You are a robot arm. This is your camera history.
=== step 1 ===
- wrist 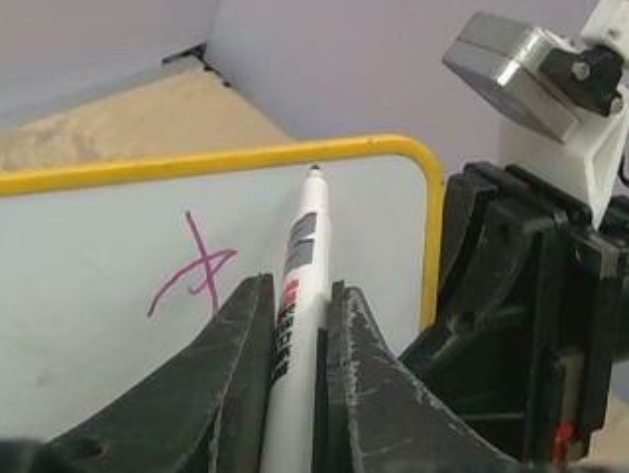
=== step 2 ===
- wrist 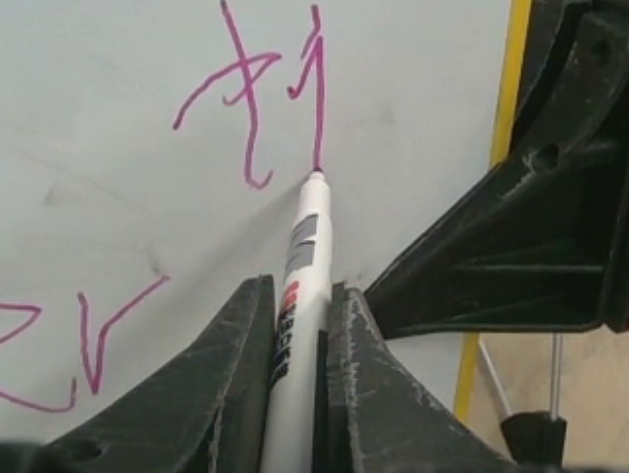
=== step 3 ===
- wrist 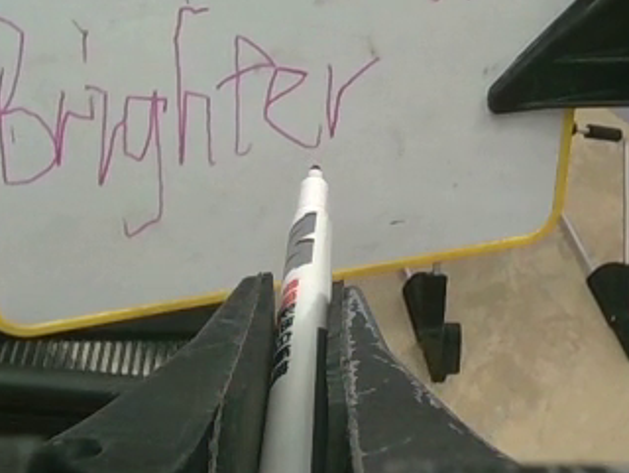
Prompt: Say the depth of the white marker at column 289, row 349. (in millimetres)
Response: Approx. 129 mm

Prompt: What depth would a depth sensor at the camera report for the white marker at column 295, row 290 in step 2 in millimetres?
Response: Approx. 147 mm

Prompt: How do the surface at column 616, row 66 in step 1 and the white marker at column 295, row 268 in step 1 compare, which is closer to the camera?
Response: The white marker at column 295, row 268 in step 1

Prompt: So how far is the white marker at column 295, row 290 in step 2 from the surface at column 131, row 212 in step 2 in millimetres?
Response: Approx. 64 mm

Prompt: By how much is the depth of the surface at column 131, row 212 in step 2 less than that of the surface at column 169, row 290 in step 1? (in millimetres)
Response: 36 mm

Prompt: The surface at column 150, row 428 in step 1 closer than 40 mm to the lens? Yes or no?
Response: No

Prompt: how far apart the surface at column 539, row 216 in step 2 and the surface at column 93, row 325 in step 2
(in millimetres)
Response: Approx. 129 mm

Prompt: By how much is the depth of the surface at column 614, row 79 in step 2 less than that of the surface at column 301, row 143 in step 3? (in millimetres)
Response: 149 mm

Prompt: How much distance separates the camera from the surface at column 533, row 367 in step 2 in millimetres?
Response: Approx. 487 mm

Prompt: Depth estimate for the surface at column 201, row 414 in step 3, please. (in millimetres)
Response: Approx. 83 mm

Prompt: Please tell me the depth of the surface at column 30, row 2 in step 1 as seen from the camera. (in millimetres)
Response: Approx. 597 mm

